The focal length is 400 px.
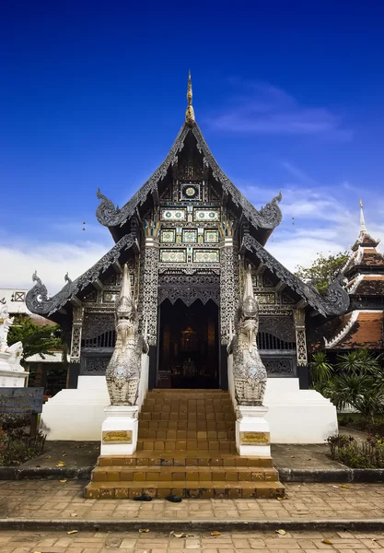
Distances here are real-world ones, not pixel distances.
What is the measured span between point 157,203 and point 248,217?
94.4 inches

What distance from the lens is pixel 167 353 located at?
519 inches

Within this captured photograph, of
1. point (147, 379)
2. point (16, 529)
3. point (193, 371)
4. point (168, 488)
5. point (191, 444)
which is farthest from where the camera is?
point (193, 371)

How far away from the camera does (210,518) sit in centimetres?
419

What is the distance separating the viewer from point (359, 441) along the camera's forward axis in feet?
26.4

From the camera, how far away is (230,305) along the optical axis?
9.32m

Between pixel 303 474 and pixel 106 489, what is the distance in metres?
2.78

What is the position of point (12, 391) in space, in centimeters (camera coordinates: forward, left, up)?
(709, 318, -203)

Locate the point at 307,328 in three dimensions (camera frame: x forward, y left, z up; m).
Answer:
(9.61, -2.77, -1.25)

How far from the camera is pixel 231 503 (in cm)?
477

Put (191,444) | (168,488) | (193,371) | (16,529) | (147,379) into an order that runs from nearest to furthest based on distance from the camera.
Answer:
(16,529) < (168,488) < (191,444) < (147,379) < (193,371)

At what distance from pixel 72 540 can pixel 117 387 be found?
2.37m

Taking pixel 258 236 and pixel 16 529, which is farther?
pixel 258 236

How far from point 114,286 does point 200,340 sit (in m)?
4.92

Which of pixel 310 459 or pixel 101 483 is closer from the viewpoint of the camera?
pixel 101 483

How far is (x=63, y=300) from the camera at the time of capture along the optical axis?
854 cm

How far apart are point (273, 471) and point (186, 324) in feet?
27.0

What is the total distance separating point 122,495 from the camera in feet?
16.2

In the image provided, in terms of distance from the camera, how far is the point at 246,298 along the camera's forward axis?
642 cm

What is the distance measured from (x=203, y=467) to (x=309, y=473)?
1576mm

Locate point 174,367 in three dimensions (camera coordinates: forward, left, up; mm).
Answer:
(13438, 588, -3049)

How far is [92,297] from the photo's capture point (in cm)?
947

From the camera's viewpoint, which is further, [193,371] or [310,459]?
[193,371]
